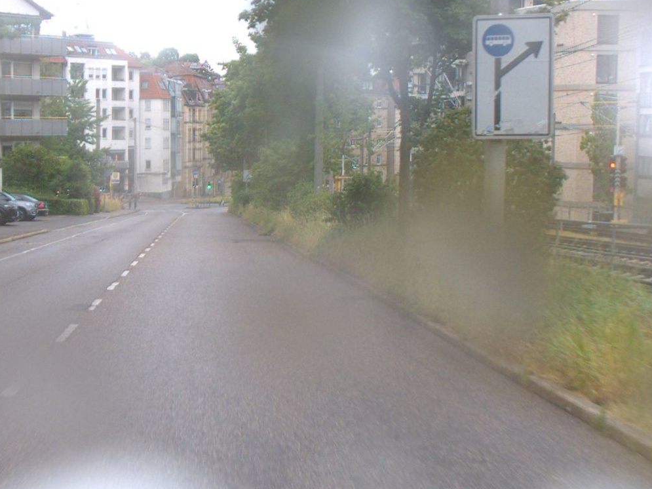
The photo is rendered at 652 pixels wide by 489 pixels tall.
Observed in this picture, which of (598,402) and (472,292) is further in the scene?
(472,292)

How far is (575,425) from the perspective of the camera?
24.7 feet

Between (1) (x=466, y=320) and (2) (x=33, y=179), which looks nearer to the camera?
(1) (x=466, y=320)

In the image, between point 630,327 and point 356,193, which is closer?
point 630,327

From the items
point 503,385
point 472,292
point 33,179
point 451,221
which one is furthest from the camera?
point 33,179

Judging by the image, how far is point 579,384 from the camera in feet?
27.8

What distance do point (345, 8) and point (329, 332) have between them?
7.44 metres

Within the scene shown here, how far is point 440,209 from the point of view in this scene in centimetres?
1456

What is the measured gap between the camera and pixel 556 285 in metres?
11.7

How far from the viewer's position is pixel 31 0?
7607cm

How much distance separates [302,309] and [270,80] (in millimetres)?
24467

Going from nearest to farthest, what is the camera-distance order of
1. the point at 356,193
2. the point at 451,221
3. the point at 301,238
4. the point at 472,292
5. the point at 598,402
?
the point at 598,402 → the point at 472,292 → the point at 451,221 → the point at 356,193 → the point at 301,238

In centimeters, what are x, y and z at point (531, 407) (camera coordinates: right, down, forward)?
(153, 116, 819)

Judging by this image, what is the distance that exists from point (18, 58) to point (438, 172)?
6663 centimetres

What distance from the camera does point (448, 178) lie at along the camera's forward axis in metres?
14.2

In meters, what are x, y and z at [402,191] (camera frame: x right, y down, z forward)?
(1.42, -0.96, 20.11)

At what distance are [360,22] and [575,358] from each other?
1054 cm

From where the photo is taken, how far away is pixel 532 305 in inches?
407

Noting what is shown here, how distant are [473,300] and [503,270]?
2.50ft

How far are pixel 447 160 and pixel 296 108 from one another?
25.7 metres

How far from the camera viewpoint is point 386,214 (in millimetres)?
24152

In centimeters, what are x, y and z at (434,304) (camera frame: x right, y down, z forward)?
(133, 70, 1334)

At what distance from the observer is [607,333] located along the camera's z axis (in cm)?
811
